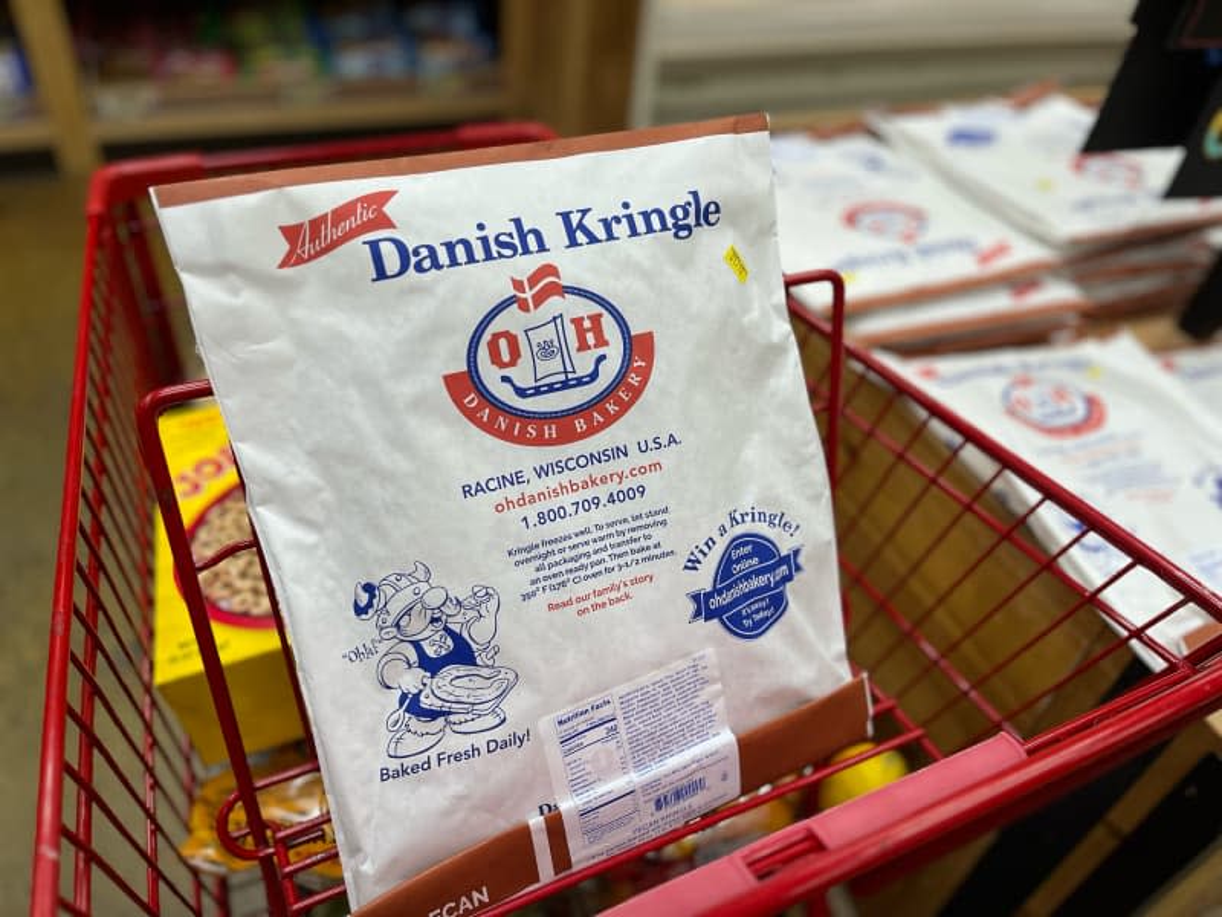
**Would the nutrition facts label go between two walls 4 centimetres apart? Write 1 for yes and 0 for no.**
0

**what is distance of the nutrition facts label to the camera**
56.8 centimetres

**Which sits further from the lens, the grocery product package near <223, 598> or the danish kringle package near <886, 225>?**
the danish kringle package

